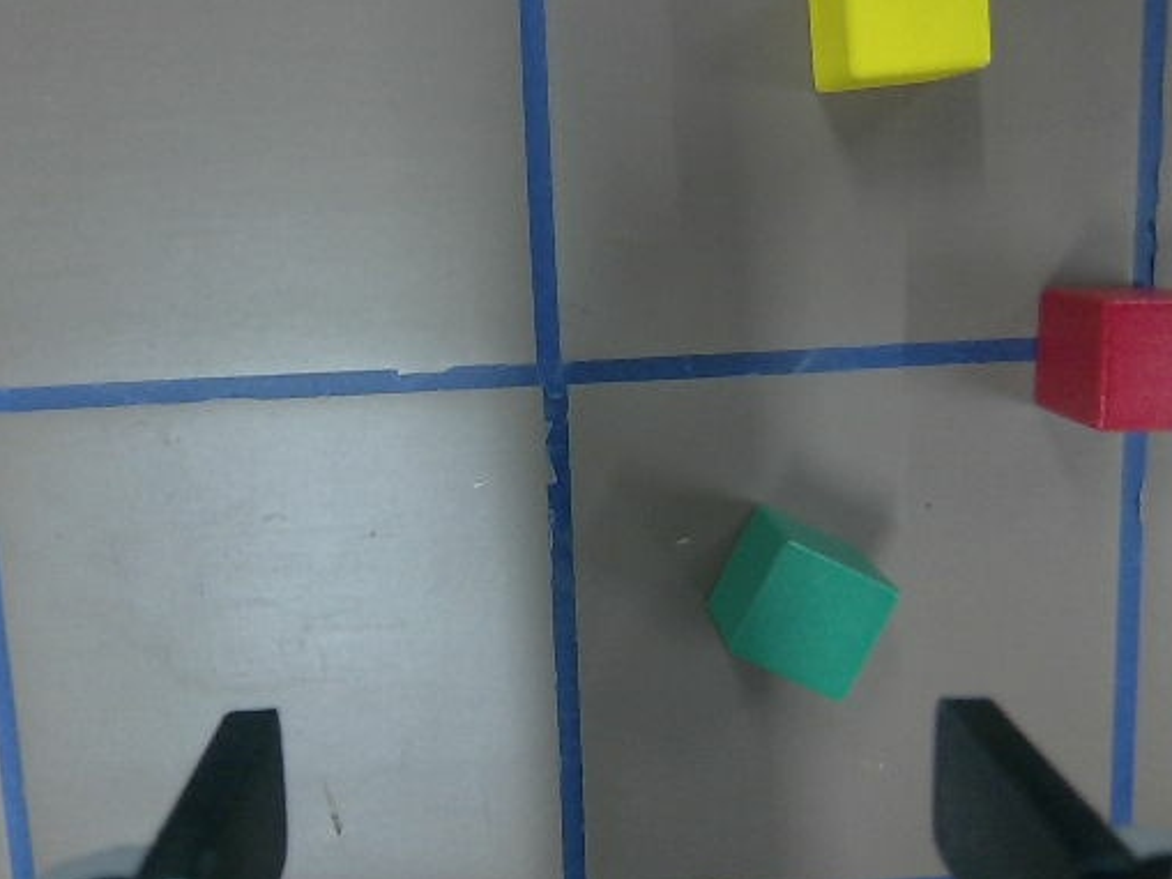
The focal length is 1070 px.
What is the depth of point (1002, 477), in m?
0.44
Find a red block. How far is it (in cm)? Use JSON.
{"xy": [1134, 362], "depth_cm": 38.7}
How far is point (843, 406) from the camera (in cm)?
43.9
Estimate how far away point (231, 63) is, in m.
0.42
